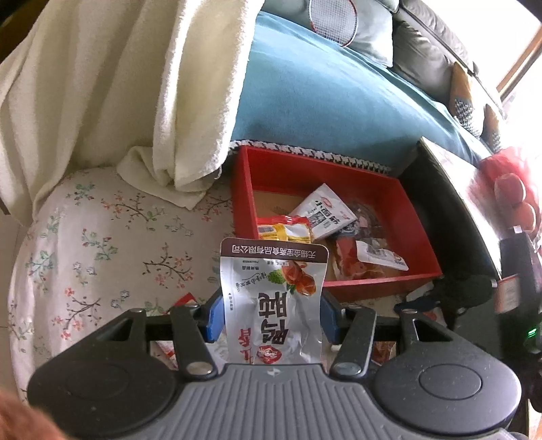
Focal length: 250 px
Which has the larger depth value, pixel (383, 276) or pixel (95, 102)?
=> pixel (383, 276)
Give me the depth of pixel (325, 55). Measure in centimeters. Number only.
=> 44.2
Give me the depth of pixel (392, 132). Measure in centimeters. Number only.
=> 36.2
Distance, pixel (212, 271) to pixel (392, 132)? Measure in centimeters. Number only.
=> 35.0
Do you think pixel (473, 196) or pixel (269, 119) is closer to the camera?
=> pixel (269, 119)
